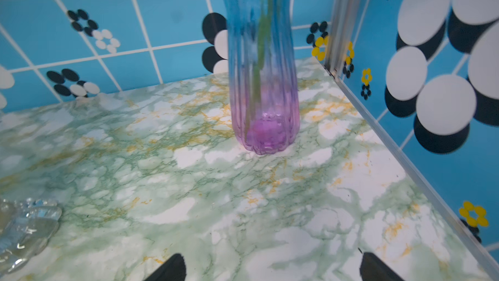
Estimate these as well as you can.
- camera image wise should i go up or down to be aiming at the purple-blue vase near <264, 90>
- Direction: up.
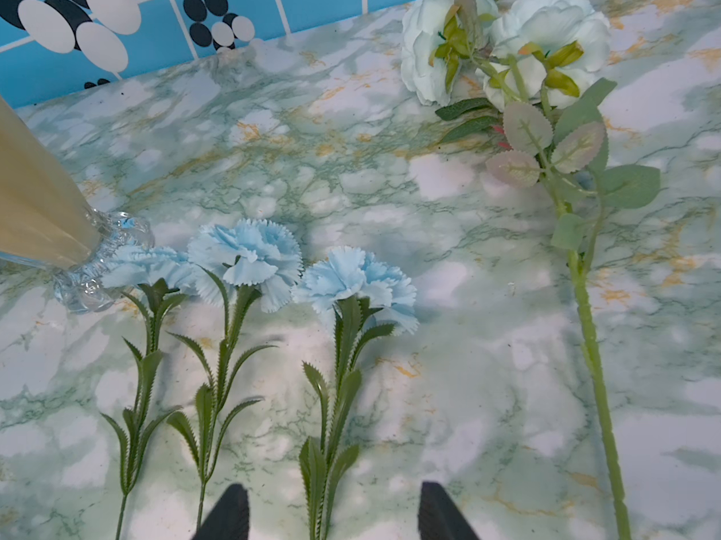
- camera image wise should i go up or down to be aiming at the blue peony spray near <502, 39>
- Direction: up.
